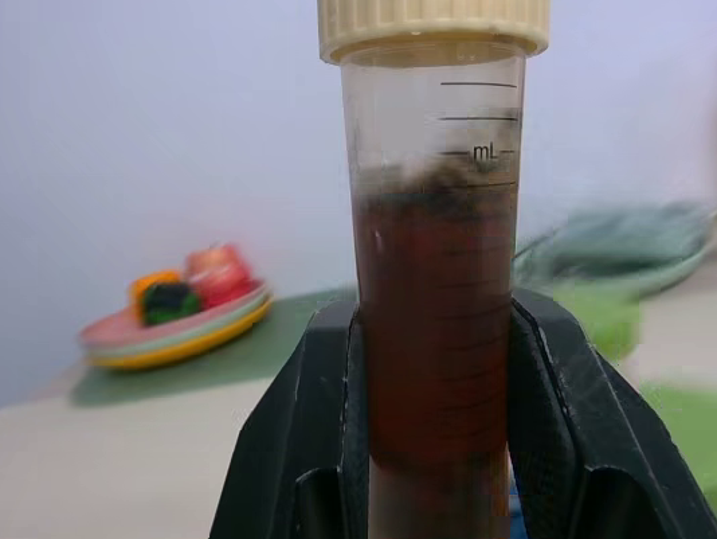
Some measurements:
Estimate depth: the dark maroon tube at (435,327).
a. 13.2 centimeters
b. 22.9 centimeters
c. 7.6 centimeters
c.

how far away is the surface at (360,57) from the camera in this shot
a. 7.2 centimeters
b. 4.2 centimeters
a.

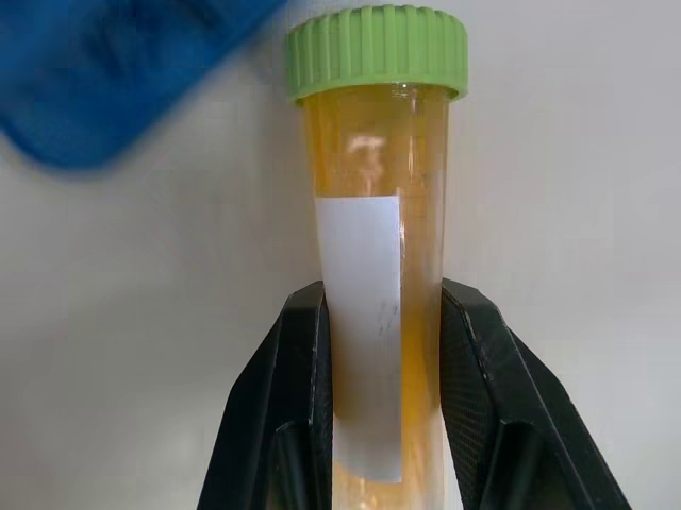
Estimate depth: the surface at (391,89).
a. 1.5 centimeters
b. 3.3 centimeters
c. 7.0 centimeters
c.

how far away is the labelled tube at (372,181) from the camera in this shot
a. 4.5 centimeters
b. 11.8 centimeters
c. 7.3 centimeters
c.

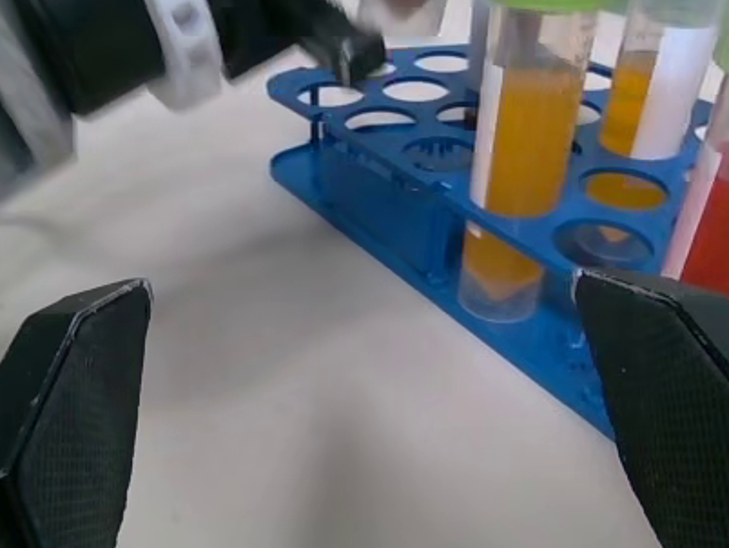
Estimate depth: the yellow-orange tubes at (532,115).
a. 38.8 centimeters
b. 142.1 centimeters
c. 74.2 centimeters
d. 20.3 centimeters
d.

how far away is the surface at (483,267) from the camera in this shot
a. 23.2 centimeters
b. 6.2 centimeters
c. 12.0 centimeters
a.

